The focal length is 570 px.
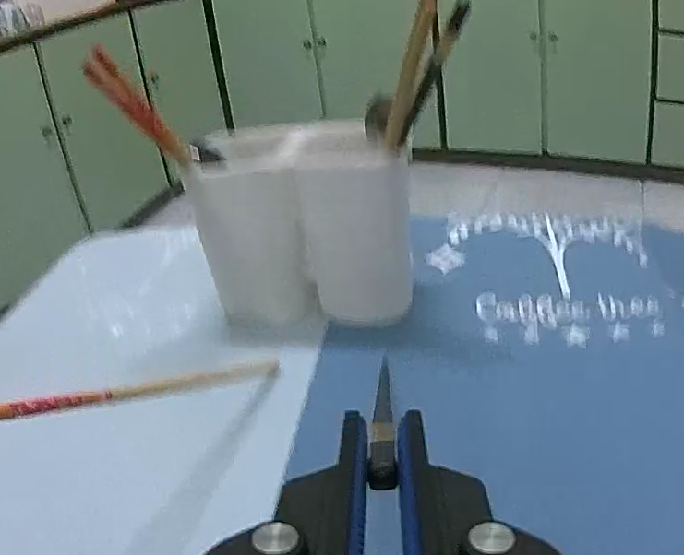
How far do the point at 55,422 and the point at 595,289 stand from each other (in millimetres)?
393

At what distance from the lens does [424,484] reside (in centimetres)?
9.8

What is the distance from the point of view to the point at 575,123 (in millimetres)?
1739

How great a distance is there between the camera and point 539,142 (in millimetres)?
1833

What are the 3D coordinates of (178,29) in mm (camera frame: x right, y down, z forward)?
(-644, -962, 1985)

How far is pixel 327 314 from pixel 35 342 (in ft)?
0.835

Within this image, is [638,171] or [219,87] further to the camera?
[219,87]

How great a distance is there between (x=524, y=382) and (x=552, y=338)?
45 mm

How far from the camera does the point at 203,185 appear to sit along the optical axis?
35.3 cm

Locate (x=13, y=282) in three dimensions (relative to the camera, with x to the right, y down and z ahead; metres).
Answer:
(-0.985, 0.009, 1.490)

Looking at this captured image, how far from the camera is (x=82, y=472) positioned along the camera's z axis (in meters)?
0.302

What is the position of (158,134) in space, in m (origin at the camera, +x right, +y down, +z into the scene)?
(-0.115, -0.089, 0.333)

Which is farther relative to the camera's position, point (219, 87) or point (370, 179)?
point (219, 87)

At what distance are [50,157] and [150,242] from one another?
1.244 metres

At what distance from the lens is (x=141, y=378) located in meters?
0.374

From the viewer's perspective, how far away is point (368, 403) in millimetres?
325

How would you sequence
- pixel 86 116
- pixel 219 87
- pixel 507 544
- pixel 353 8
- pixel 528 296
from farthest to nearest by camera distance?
pixel 219 87 > pixel 353 8 > pixel 86 116 > pixel 528 296 > pixel 507 544

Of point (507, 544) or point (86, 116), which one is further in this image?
point (86, 116)

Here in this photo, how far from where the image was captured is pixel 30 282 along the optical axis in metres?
1.547

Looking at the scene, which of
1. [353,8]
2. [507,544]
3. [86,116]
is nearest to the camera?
[507,544]

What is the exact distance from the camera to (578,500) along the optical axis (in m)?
0.242

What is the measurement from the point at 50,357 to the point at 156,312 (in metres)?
0.097

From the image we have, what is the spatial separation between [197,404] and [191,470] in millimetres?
55
